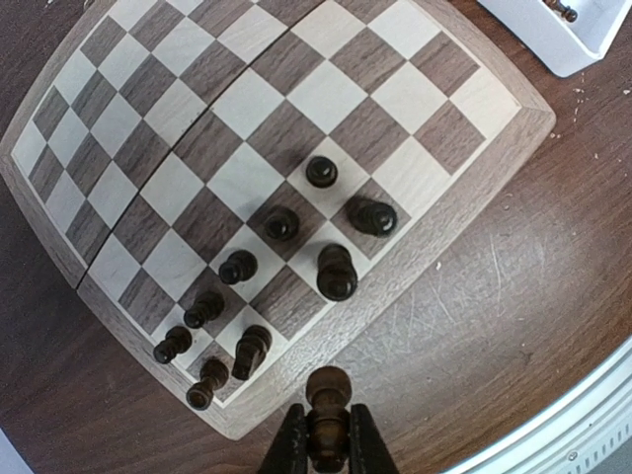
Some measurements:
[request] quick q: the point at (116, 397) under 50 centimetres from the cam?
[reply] yes
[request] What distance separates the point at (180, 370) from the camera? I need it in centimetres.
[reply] ~17.8 centimetres
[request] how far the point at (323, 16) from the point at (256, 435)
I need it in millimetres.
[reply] ~272 millimetres
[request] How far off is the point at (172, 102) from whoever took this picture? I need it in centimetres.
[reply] ~16.0 centimetres
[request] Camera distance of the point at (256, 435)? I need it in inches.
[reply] ~8.2 inches
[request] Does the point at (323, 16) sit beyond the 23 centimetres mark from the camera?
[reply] no
